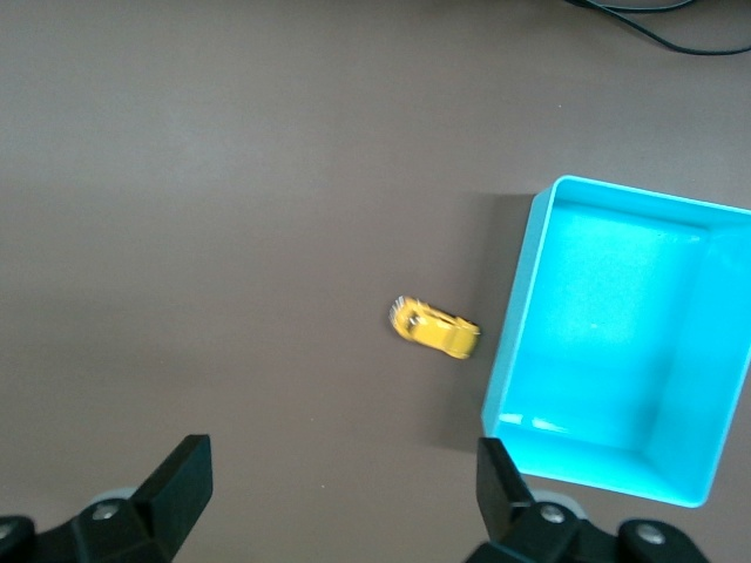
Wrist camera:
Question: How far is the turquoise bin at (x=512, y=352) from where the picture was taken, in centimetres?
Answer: 47.3cm from the camera.

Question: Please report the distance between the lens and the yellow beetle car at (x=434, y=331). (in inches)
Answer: Roughly 22.0in.

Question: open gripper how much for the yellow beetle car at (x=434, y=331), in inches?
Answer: About 1.8in, judging by the image.

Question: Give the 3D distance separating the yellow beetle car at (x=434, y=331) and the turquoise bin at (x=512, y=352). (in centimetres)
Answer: Somewhere around 11.2cm.

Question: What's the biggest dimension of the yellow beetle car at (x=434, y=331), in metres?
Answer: Probably 0.114m.

